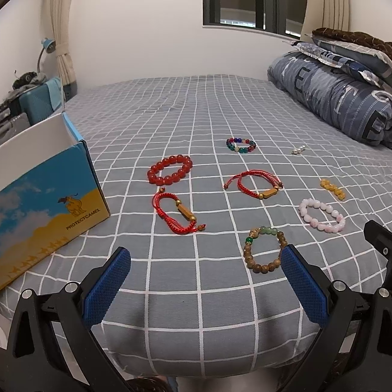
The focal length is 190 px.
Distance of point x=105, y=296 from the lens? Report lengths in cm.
7.3
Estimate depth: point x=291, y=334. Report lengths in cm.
11.5
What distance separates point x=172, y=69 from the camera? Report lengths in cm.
102.3
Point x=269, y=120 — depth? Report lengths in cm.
56.6
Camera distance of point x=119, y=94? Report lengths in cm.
89.6
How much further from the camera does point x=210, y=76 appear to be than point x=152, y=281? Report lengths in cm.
86.4
